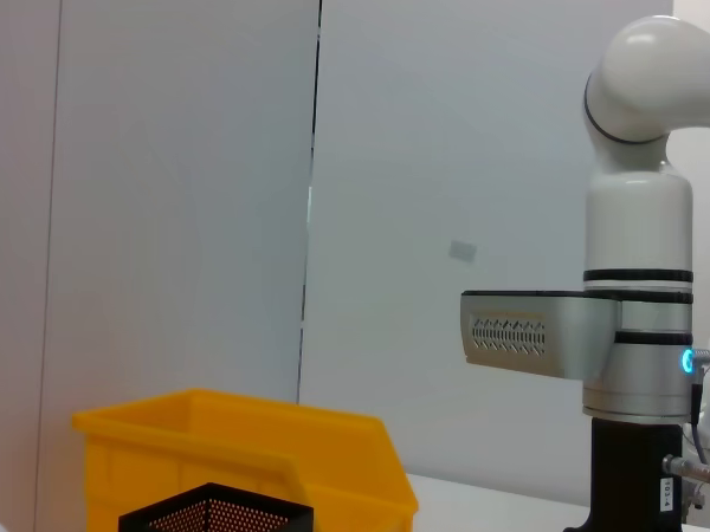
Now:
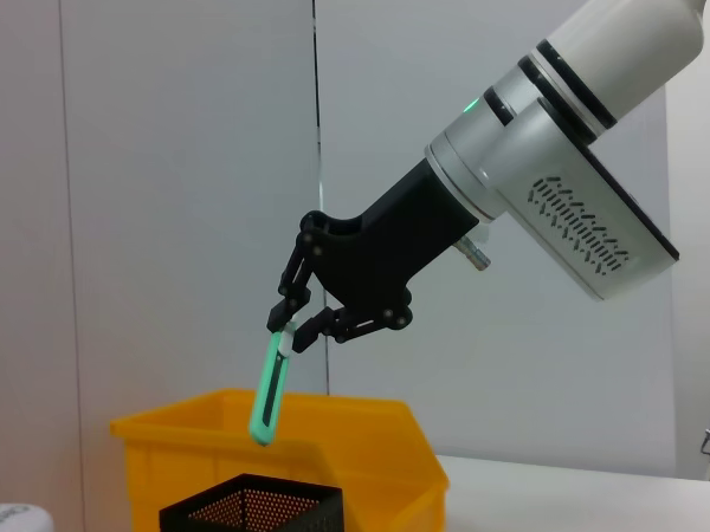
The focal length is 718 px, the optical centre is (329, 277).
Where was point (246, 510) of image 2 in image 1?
[210, 521]
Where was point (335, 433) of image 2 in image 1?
[305, 445]
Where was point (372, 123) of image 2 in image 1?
[367, 131]
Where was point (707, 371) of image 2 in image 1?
hidden
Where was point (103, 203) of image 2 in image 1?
[86, 187]
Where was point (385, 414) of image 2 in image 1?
[359, 429]
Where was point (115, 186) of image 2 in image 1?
[100, 169]
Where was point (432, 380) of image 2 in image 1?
[405, 396]
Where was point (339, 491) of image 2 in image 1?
[310, 510]
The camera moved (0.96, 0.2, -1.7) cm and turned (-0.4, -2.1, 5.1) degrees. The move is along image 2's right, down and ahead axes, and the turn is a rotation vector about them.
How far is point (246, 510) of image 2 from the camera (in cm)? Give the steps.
Same point in image 1: (210, 521)
Lens distortion: small
Without the rotation = (210, 521) rotated by (0.4, 2.1, -5.1) degrees = (259, 523)
Parallax in x = 259 - 246 = 13 px
Pixels from centre = 259 - 329 = -70 px
Depth = (focal length * move right - pixels from centre * move ahead) / parallax = (718 * 0.96 - (-70) * (-1.7)) / 13 = (689.28 - 119) / 13 = 570.28 / 13 = 43.9 cm
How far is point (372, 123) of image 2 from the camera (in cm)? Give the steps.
Same point in image 1: (367, 131)
Lens distortion: small
Without the rotation = (367, 131) rotated by (0.4, 2.1, -5.1) degrees = (380, 121)
Parallax in x = 380 - 372 = 8 px, too small to triangulate
Estimated depth: about 89.1 cm
